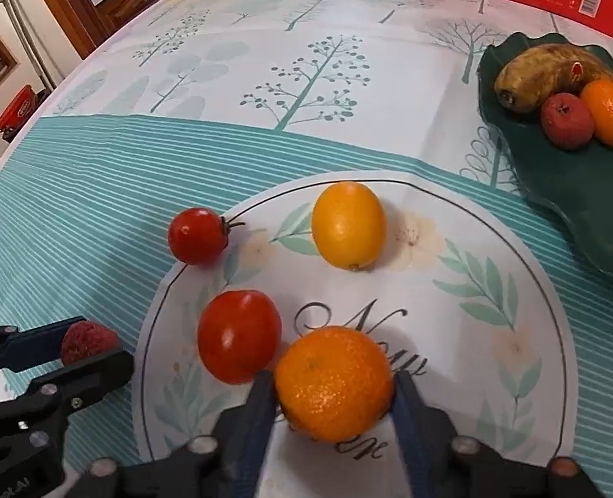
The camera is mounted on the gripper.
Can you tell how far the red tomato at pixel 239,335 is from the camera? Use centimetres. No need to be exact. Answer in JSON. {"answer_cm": 12}
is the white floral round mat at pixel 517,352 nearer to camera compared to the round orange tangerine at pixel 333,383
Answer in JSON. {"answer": false}
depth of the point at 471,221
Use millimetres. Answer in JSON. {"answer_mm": 150}
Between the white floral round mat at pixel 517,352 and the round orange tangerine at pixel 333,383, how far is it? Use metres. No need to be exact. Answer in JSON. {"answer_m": 0.08}
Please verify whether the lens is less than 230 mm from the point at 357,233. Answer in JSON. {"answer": true}
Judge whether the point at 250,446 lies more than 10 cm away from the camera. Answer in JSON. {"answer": false}
